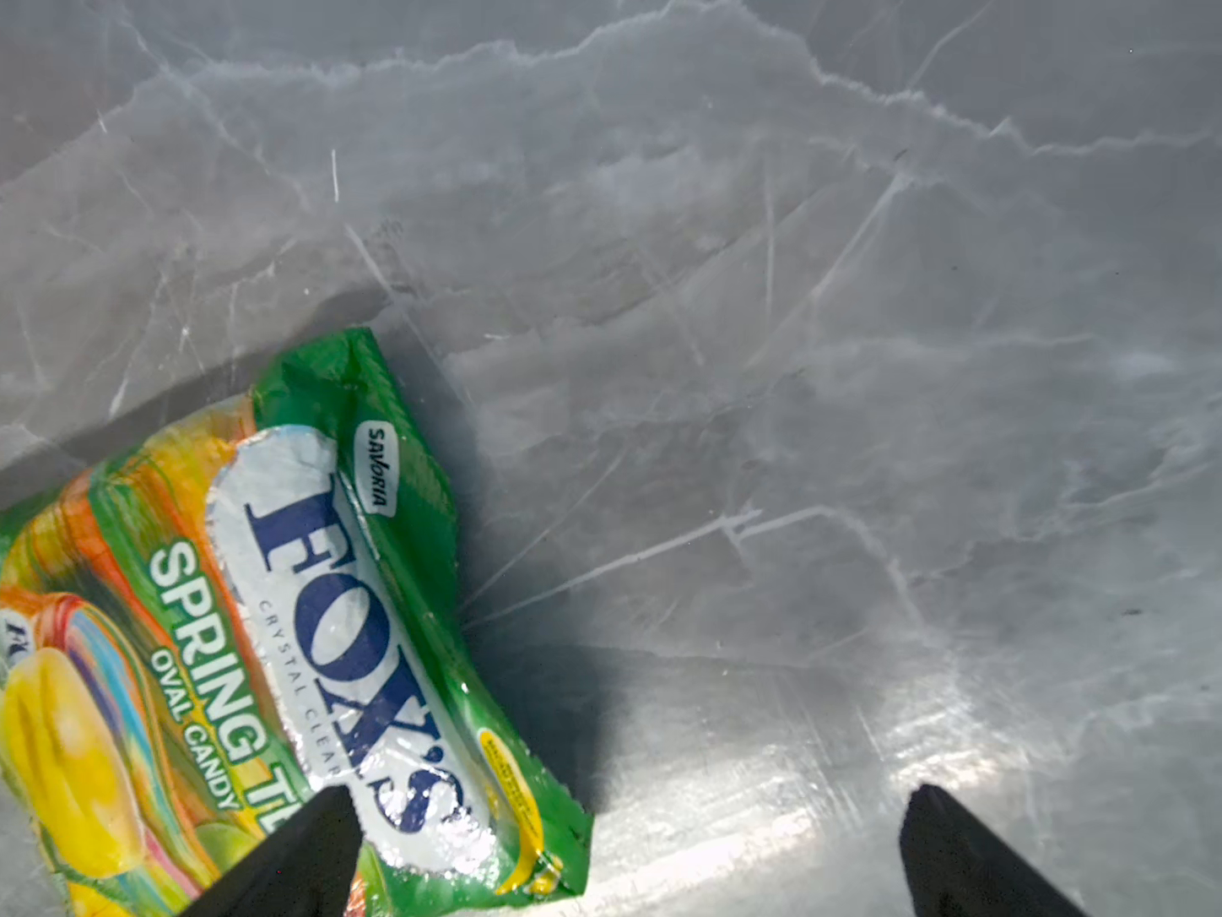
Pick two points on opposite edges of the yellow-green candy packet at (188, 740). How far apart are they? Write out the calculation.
Actual size ~ 11.6 cm
Opposite edges: (32, 816), (457, 612)
Apparent size = sqrt((457 - 32)**2 + (816 - 612)**2) = 471 px
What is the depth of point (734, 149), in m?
0.124
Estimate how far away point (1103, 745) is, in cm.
12.0
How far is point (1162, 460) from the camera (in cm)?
11.4
